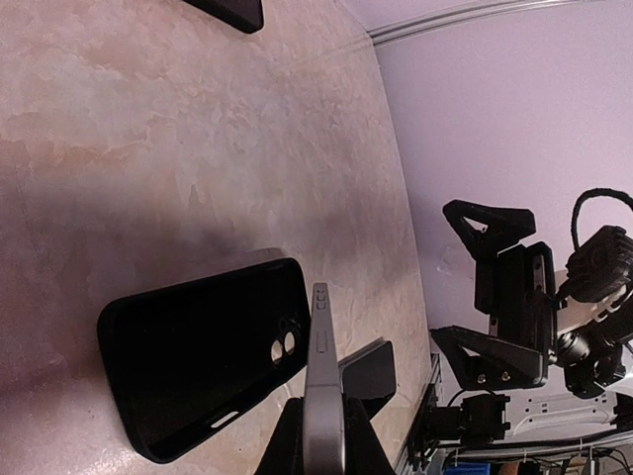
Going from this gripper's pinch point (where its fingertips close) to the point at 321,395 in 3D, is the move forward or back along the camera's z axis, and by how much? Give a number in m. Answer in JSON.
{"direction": "back", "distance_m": 0.018}

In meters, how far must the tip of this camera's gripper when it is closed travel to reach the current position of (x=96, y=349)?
0.093

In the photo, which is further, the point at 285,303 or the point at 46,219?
the point at 285,303

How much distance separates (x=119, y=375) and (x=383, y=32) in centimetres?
78.9

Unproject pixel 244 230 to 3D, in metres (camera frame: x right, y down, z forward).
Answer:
(-0.045, -0.005, 0.215)

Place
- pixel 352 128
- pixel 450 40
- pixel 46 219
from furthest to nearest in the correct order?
pixel 450 40 > pixel 352 128 > pixel 46 219

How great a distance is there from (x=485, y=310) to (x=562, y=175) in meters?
0.509

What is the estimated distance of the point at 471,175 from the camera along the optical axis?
2.178 ft

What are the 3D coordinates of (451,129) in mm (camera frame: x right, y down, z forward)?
(281, -228, 673)

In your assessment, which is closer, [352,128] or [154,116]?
[154,116]

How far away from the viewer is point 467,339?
0.642ft

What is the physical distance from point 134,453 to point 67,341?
0.190 ft

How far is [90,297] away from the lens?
4.67 inches

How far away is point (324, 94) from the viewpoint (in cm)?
36.7

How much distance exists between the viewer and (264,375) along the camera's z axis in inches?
7.96

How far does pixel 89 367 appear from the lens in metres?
0.111

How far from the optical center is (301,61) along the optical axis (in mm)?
323

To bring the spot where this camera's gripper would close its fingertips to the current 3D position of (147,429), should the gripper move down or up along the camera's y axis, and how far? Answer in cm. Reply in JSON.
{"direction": "down", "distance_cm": 3.2}

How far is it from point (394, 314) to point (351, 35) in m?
0.448

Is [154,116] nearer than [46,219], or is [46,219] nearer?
[46,219]

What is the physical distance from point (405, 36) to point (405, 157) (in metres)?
0.286

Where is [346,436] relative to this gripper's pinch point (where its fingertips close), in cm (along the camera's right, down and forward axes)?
(0.5, -0.6, -2.4)

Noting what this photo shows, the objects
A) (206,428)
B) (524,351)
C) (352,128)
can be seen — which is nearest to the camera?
(206,428)

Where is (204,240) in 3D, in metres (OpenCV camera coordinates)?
(-0.061, 0.002, 0.183)

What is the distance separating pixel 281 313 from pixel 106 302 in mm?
124

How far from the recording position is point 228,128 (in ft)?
0.701

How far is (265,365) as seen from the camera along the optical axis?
0.205 meters
